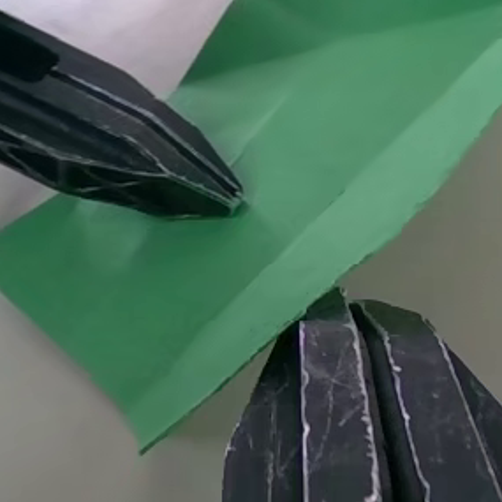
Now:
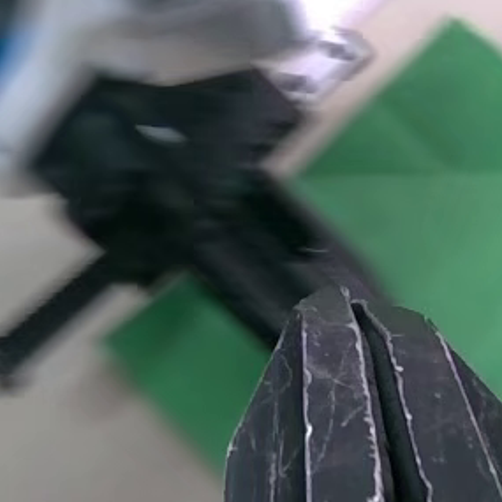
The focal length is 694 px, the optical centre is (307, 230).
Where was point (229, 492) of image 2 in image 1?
on the gripper
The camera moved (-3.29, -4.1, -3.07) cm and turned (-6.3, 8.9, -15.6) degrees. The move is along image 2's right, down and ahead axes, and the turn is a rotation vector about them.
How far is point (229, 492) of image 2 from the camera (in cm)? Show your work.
Same point in image 1: it moves with the camera, so can't triangulate
Depth ~ 6.5 cm
